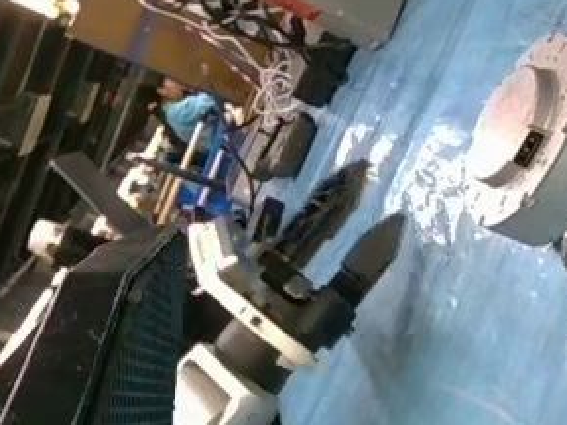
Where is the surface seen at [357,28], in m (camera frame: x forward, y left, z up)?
(0.779, -0.075, 0.185)

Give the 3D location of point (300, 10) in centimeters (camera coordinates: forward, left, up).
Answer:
(78.5, -1.7, 20.5)

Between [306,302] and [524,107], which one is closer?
[524,107]

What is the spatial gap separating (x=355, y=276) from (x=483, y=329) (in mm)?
114

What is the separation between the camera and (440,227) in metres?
0.458

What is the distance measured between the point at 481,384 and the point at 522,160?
0.337 feet

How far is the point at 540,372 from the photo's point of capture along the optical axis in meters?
0.304

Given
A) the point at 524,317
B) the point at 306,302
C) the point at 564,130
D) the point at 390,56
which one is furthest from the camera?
the point at 390,56

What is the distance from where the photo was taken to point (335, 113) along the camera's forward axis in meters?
0.904

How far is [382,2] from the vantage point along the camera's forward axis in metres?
0.769

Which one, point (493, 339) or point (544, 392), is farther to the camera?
point (493, 339)

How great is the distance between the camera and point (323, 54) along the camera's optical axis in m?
0.905

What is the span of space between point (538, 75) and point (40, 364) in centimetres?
27.9

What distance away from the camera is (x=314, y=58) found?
91.0 cm

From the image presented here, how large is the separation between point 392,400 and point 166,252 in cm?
36.0

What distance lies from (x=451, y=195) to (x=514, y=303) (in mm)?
126

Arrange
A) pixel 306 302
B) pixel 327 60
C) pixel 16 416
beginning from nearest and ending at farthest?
pixel 16 416
pixel 306 302
pixel 327 60

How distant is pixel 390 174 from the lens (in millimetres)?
589

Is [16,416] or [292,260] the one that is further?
[292,260]

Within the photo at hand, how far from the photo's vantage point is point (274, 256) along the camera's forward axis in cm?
45.2

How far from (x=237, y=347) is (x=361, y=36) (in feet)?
1.508

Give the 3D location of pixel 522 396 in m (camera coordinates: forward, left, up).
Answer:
(0.308, -0.094, -0.072)

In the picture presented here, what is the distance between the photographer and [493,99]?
346 millimetres
